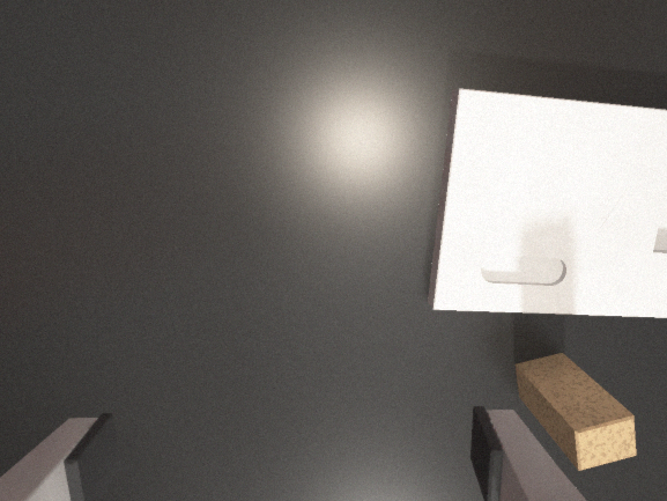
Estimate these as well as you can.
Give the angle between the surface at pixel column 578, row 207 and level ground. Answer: 0 degrees
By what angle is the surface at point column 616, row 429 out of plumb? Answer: 89 degrees
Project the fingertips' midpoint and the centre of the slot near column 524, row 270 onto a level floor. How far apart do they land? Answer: 3.6 inches
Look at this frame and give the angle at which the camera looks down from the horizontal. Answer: 75 degrees
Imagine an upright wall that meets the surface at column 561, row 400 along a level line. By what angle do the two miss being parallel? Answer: 0 degrees
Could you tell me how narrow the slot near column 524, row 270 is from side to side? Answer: 0.5 inches
